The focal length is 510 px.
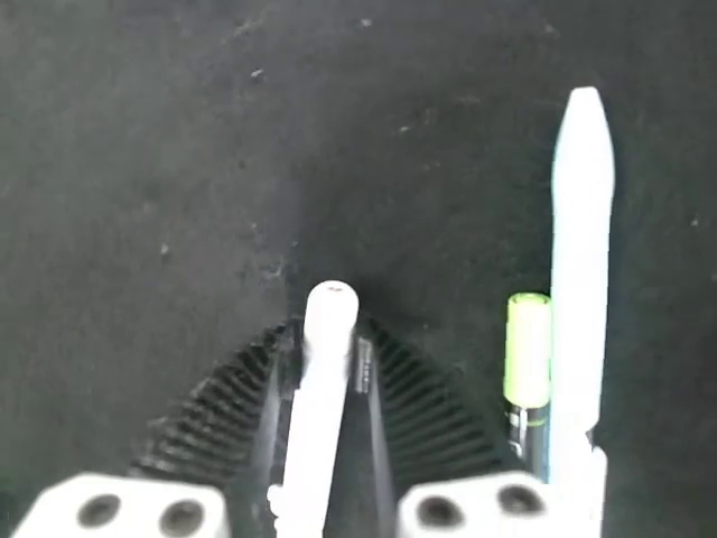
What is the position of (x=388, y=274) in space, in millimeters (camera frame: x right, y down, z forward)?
(9, 3, 120)

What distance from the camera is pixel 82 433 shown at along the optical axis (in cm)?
15.0

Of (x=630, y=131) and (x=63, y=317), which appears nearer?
(x=630, y=131)

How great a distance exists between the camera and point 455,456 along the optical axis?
0.086 m

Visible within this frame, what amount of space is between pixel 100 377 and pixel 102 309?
0.070ft

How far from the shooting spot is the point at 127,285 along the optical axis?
13.0 cm

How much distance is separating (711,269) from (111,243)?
13.8cm

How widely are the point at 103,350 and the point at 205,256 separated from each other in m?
0.043

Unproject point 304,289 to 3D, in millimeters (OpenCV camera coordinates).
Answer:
(-11, 7, 124)

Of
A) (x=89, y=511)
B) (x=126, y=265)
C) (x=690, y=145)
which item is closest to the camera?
(x=89, y=511)

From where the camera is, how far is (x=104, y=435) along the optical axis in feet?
0.488

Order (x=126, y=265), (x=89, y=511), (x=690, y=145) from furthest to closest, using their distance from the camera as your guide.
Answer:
(x=126, y=265) → (x=690, y=145) → (x=89, y=511)

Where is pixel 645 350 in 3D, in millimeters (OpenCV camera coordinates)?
(68, 20, 118)

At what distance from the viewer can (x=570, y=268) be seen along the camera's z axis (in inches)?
4.28

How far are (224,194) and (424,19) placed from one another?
57mm

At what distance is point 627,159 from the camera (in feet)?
0.341

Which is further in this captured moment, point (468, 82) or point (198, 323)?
point (198, 323)

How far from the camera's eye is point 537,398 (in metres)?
0.118

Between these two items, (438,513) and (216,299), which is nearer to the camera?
(438,513)

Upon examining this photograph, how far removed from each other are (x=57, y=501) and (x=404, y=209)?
0.082 metres

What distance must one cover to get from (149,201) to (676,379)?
0.131 metres

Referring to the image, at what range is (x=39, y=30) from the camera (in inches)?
4.33

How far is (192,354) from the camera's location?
0.135 metres
